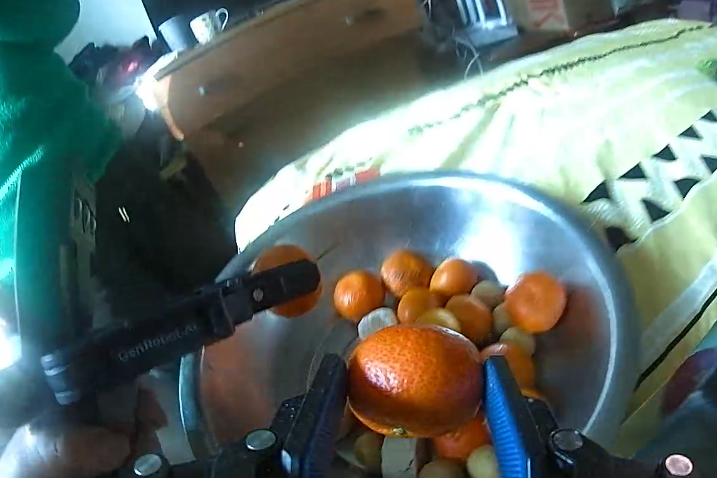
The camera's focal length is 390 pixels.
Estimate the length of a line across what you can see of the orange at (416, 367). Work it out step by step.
Physical span ≈ 3.5 cm
Edge pixels: (416, 324), (416, 437)
Span in the image = 437 - 324 = 113 px
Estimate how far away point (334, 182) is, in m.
0.454
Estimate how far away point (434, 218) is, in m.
0.316
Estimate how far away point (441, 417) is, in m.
0.106
